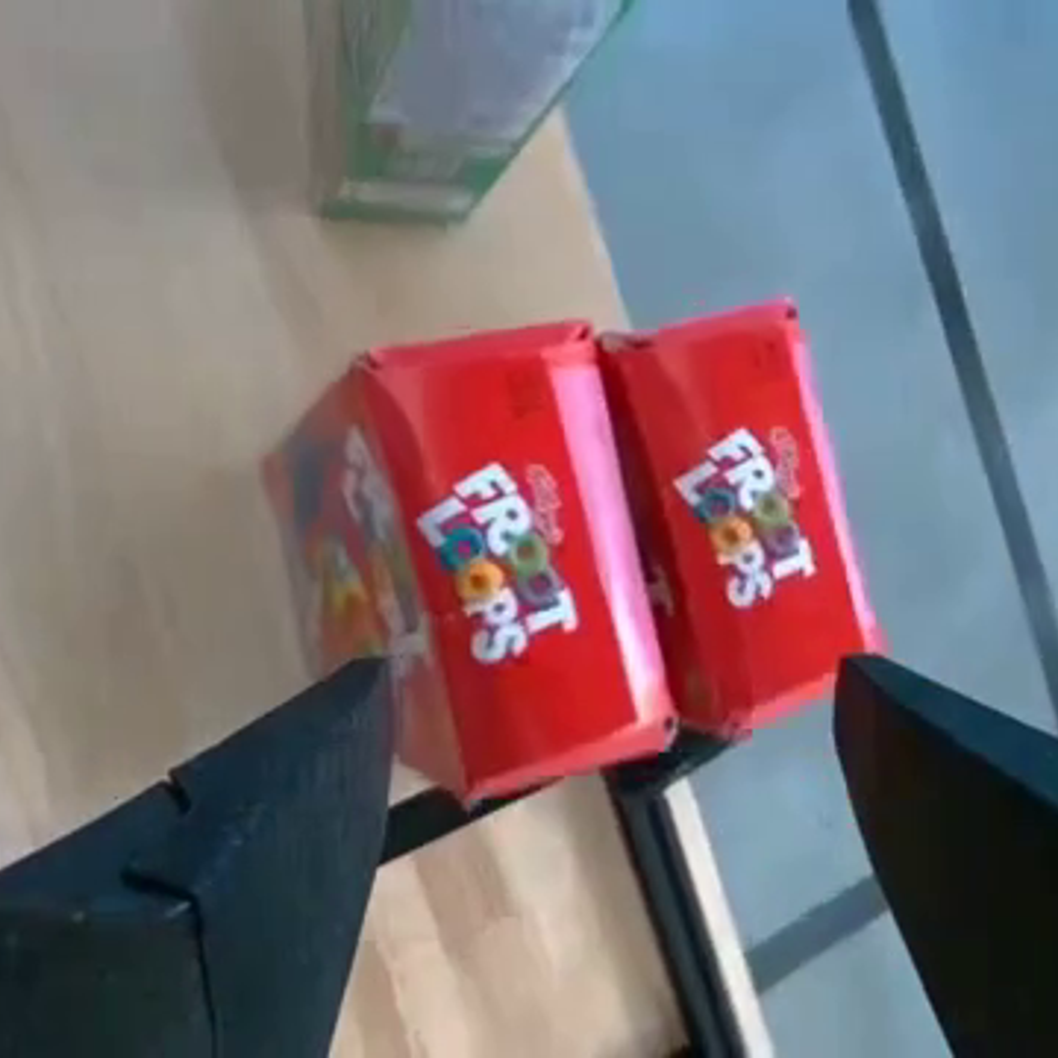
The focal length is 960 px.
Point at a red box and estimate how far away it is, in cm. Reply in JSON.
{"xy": [442, 474], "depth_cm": 14.9}
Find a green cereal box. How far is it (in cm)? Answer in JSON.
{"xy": [442, 72], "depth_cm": 19.5}
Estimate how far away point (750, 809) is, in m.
1.541
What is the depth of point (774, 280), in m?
1.629
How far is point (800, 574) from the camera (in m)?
0.170
